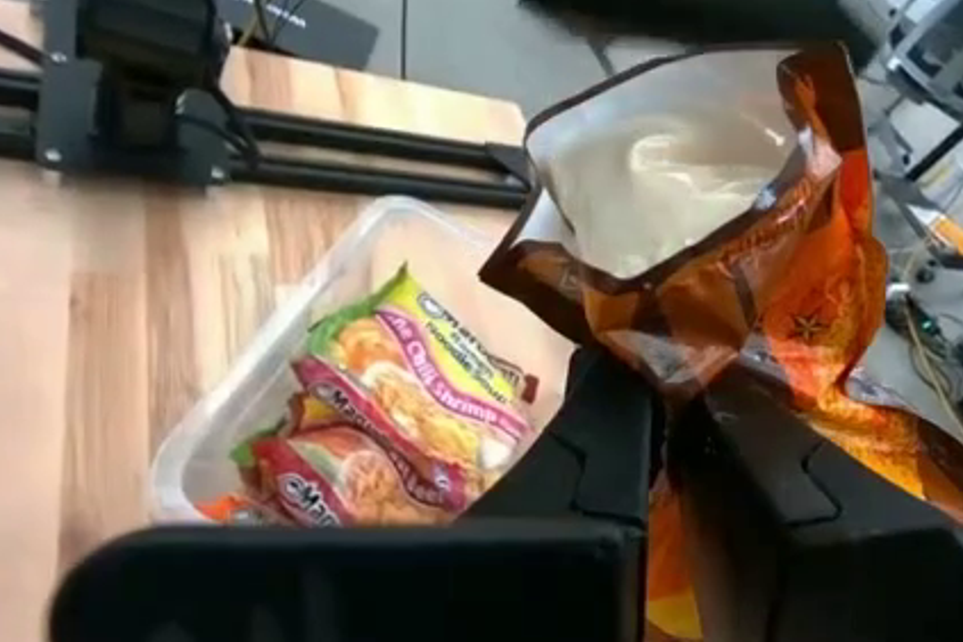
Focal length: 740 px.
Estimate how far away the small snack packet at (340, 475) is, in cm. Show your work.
Physical span ≈ 8.4 cm
Edge pixels: (256, 478), (418, 473)
Span in pixels = √((418 − 256)² + (478 − 473)²) = 162 px
Distance = focal length × physical span ÷ span in pixels = 740 × 8.4 ÷ 162 = 38.4 cm
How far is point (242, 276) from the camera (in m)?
0.57
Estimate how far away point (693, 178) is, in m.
0.10
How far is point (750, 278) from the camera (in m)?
0.10
